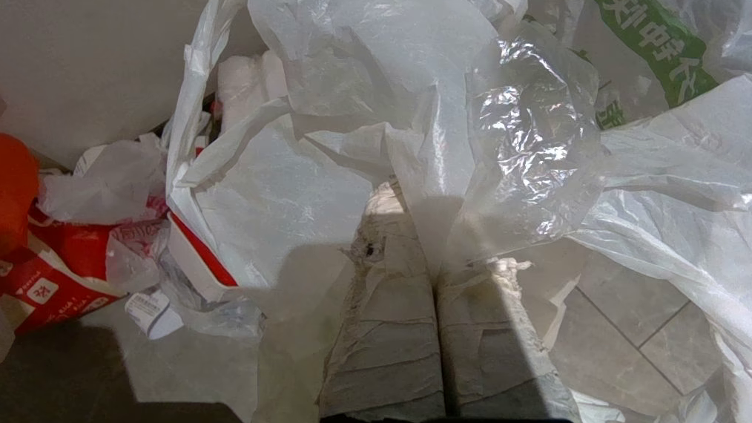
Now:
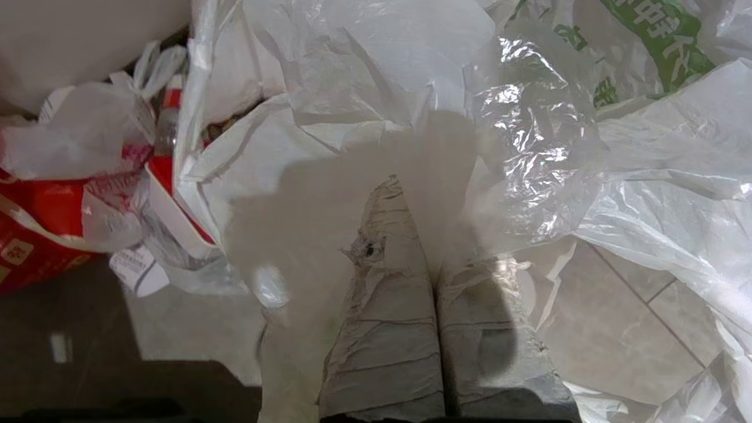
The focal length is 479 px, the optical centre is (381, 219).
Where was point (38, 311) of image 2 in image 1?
[52, 353]
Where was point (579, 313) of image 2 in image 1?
[573, 357]
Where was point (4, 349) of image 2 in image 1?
[15, 390]
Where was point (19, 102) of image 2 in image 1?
[58, 158]
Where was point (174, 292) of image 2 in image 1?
[186, 334]
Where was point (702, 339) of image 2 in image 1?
[695, 384]
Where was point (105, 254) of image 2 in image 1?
[122, 298]
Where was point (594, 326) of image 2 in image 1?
[588, 370]
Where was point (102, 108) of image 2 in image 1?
[133, 162]
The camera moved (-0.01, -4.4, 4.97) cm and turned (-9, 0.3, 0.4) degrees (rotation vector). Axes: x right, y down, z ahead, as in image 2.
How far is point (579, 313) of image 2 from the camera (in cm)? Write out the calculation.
Same point in image 1: (573, 357)
Lens distortion: small
Corrected for the turn = (573, 357) rotated by (9, -0.3, -0.4) degrees = (565, 277)
Parallax in y = 277 - 313 = -36 px
Pixels from centre = 277 - 219 = 58 px
Depth = (focal length * move down - pixels from centre * move ahead) / parallax = (479 * (-4.4) - 58 * 4.97) / (-36) = (-2107.6 - 288.26) / (-36) = -2395.86 / (-36) = 66.6 cm
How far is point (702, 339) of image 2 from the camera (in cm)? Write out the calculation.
Same point in image 1: (695, 384)
Lens distortion: small
Corrected for the turn = (695, 384) rotated by (9, -0.3, -0.4) degrees = (680, 301)
Parallax in y = 301 - 339 = -38 px
Pixels from centre = 301 - 219 = 82 px
Depth = (focal length * move down - pixels from centre * move ahead) / parallax = (479 * (-4.4) - 82 * 4.97) / (-38) = (-2107.6 - 407.54) / (-38) = -2515.14 / (-38) = 66.2 cm
